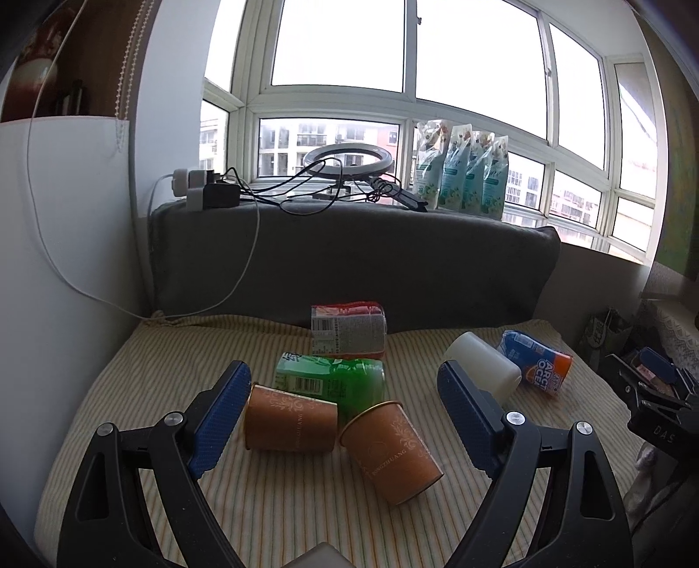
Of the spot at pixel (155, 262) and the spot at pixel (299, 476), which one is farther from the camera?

the spot at pixel (155, 262)

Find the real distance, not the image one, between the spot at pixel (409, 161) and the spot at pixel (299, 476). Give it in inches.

45.7 in

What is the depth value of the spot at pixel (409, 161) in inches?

41.2 in

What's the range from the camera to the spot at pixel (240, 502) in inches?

6.7 in

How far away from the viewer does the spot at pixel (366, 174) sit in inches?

23.2 in

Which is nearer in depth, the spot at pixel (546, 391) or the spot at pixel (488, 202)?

the spot at pixel (546, 391)

